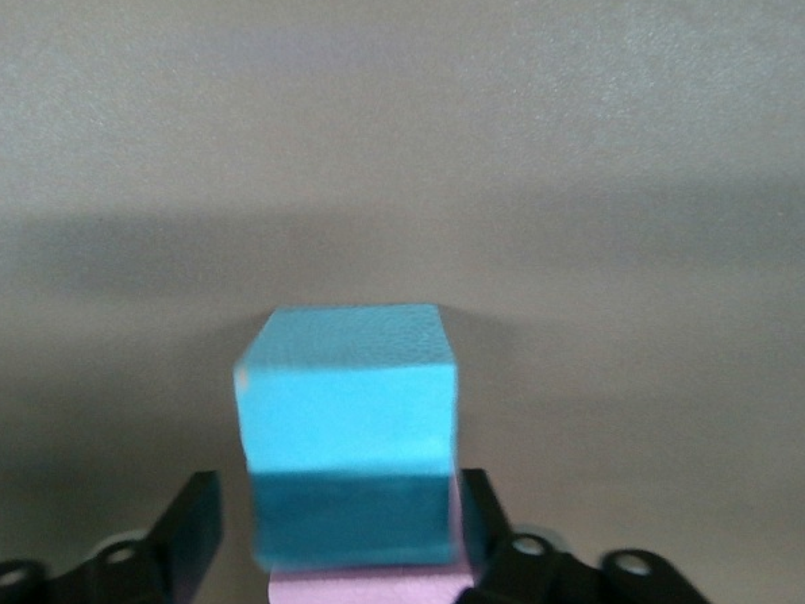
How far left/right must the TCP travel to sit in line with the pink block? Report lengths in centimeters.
right 2.1 centimeters
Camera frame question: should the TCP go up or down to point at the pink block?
down
